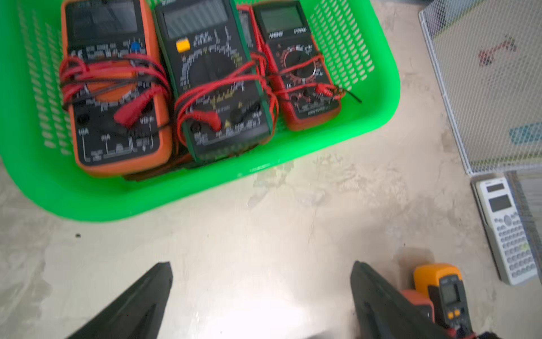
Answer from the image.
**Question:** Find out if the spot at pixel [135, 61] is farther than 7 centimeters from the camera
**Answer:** Yes.

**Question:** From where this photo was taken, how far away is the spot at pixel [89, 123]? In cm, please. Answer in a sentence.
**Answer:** The spot at pixel [89, 123] sits 15.8 centimeters from the camera.

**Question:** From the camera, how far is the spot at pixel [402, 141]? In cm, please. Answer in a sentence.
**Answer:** The range from the camera to the spot at pixel [402, 141] is 33.2 centimeters.

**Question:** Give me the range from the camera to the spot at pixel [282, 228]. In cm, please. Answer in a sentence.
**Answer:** The z-distance from the camera to the spot at pixel [282, 228] is 25.6 centimeters.

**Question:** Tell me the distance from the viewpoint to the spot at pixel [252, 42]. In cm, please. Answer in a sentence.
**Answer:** The distance from the camera to the spot at pixel [252, 42] is 23.9 centimeters.

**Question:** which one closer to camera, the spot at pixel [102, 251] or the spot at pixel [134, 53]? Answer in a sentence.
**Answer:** When the spot at pixel [102, 251] and the spot at pixel [134, 53] are compared by distance to the camera, the closer is the spot at pixel [134, 53].

